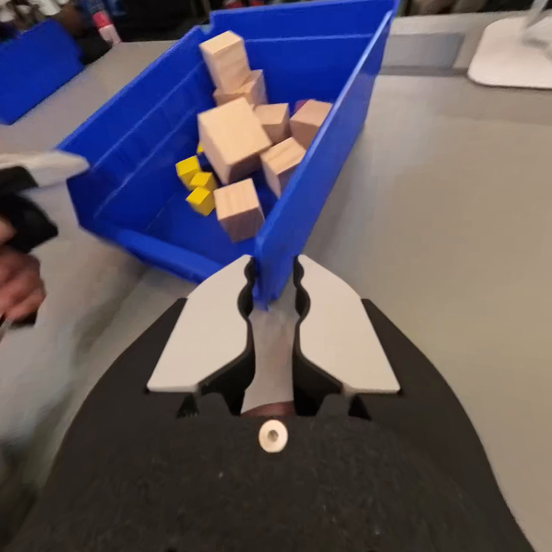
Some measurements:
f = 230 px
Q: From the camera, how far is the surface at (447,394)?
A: 6.1 cm
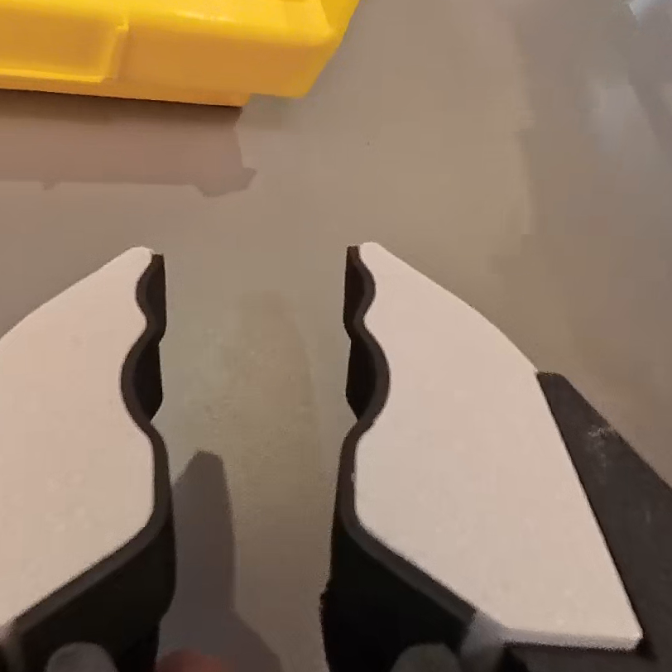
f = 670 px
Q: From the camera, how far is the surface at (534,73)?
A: 32.7 cm
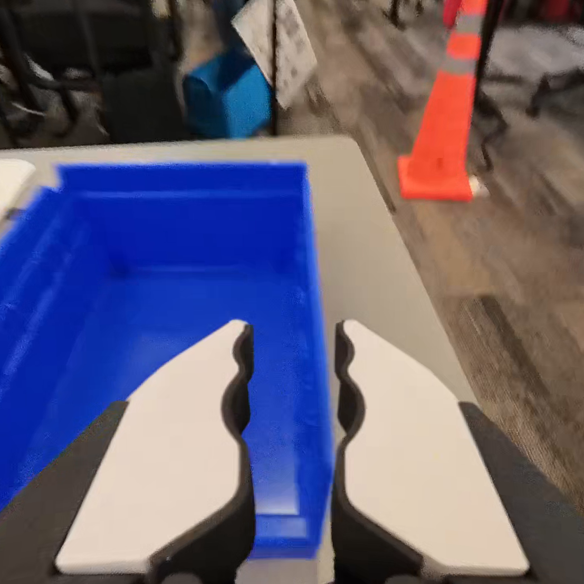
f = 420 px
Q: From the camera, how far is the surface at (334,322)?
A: 38.2 cm
